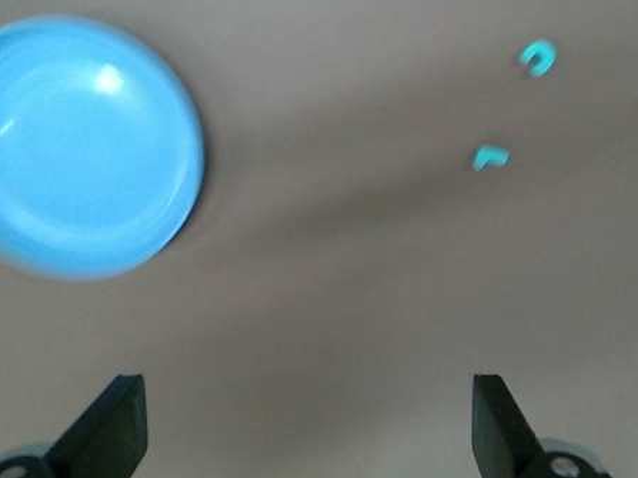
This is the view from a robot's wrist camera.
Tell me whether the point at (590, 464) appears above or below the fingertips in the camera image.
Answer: In the camera image, the point at (590, 464) is below the fingertips.
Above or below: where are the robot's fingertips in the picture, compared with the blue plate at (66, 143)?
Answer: The robot's fingertips appear below the blue plate at (66, 143) in the picture.
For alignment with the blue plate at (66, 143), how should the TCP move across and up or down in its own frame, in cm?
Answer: The planar move that aligns the end effector with the blue plate is 20.9 cm to the left and 6.5 cm up.
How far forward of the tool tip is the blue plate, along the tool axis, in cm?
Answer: In the pointing direction, the distance still to close between the jaws and the blue plate is 27.4 cm.
